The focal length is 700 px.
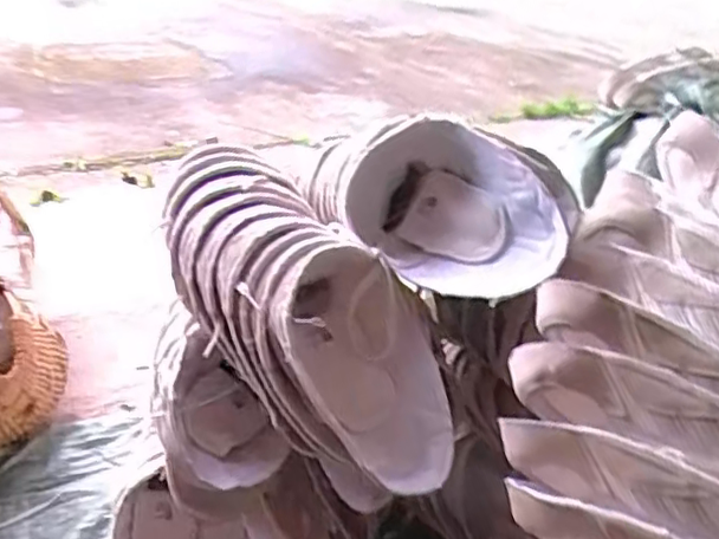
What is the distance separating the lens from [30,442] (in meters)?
1.065

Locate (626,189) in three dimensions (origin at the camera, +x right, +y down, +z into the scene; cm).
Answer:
(23.7, -7.1, 61.9)

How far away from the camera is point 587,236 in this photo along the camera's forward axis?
604 millimetres

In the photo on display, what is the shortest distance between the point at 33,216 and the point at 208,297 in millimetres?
1585

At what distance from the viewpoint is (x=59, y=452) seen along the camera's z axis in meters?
1.048

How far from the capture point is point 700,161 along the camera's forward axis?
610 mm

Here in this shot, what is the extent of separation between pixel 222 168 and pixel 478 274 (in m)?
0.303

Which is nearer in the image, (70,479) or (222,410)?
(222,410)

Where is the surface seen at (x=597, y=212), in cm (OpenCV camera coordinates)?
(21.0, -5.1, 61.3)

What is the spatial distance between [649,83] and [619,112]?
77mm

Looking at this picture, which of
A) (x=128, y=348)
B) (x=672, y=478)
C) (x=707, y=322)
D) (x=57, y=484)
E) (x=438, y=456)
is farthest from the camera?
(x=128, y=348)

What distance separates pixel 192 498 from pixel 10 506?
0.455 meters

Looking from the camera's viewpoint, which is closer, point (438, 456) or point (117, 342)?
point (438, 456)

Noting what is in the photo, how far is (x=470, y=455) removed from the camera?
2.973 ft

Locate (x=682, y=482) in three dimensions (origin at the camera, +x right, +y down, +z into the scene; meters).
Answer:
(0.211, 0.139, 0.453)

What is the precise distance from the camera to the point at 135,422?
3.628ft

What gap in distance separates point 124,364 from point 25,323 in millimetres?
310

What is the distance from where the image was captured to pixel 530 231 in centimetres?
62.0

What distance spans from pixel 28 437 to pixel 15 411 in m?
0.126

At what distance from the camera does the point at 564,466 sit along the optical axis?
1.647ft

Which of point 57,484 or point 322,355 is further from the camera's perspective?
point 57,484

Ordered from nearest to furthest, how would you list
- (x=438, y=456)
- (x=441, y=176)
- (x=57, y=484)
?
(x=438, y=456)
(x=441, y=176)
(x=57, y=484)

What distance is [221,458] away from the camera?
2.275 feet
